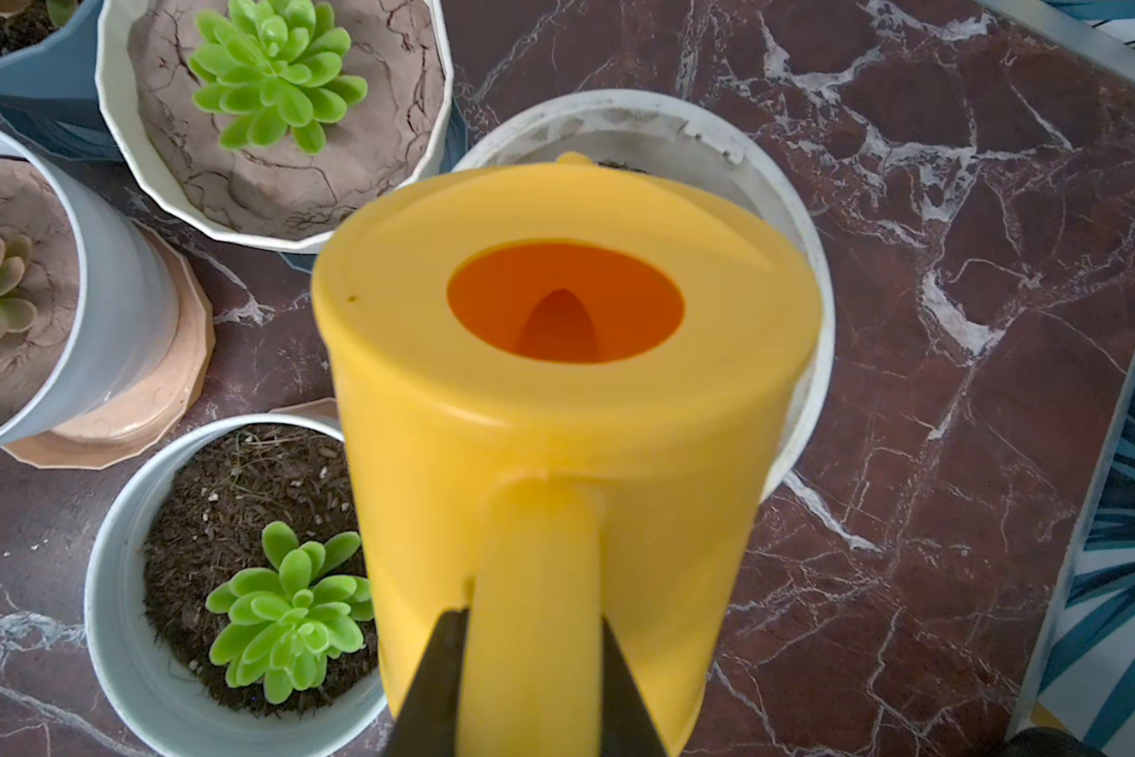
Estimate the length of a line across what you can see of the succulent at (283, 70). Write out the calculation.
Physical size ≈ 6.3 cm
Edge pixels: (194, 102), (349, 47)
Size in the image = √((349 - 194)² + (102 - 47)²) = 164 px
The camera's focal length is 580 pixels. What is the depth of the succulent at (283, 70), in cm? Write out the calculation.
Depth = focal length × physical size / size in the image = 580 × 6.3 / 164 = 22.3 cm
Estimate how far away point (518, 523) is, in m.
0.072
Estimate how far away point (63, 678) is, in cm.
33.2
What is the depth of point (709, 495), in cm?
8.7
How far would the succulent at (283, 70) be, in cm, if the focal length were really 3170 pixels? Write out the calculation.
Depth = focal length × physical size / size in the image = 3170 × 6.3 / 164 = 121.8 cm
